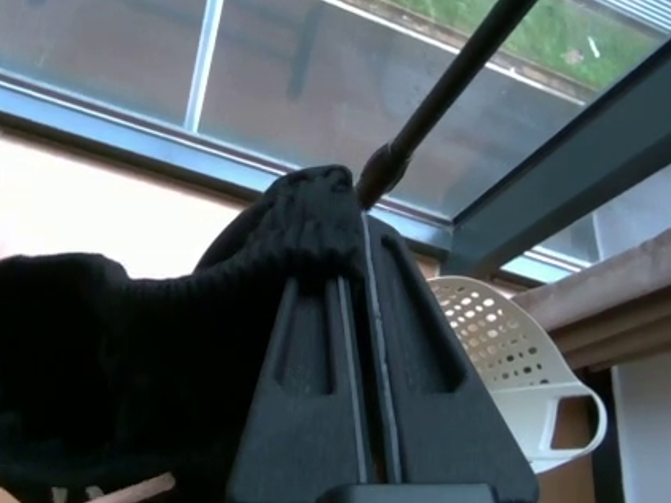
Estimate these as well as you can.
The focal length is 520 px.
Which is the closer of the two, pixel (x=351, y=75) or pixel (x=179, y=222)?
Pixel (x=351, y=75).
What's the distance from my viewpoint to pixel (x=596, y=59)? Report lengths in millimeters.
Approx. 967 millimeters.
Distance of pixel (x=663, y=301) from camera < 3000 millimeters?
Yep.
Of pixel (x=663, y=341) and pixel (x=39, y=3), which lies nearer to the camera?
Pixel (x=39, y=3).
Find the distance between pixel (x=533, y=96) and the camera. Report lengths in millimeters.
Approx. 1061 millimeters.
